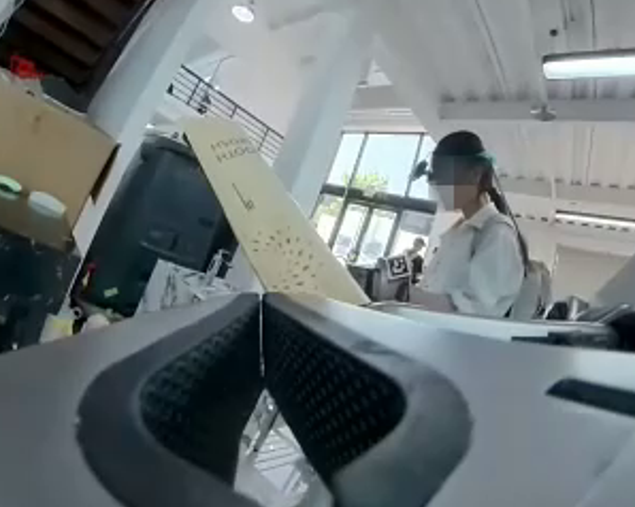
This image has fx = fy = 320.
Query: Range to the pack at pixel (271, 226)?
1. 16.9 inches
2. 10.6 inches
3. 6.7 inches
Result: 3. 6.7 inches
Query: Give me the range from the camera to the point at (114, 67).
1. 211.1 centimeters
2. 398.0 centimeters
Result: 1. 211.1 centimeters
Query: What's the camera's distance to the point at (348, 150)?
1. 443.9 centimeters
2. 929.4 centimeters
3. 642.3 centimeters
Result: 1. 443.9 centimeters
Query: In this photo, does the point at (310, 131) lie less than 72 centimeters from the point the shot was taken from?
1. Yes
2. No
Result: 2. No
